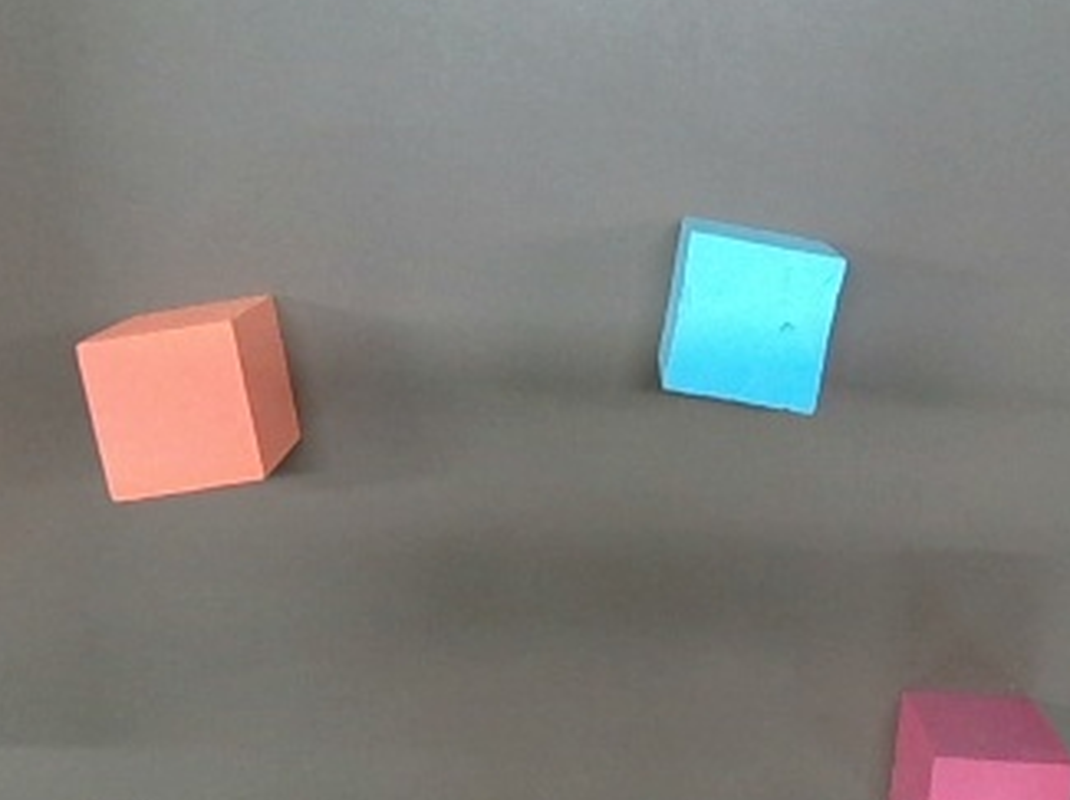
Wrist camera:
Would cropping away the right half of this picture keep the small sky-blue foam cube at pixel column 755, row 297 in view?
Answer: No.
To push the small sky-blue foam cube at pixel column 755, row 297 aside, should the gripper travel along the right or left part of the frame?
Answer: Right.
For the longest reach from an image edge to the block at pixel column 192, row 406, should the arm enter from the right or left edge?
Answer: Right.
